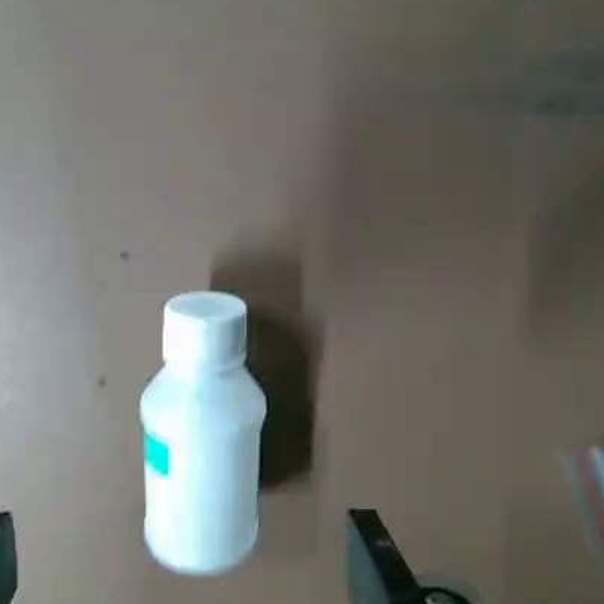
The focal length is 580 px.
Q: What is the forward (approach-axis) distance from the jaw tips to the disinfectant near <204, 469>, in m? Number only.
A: 0.044
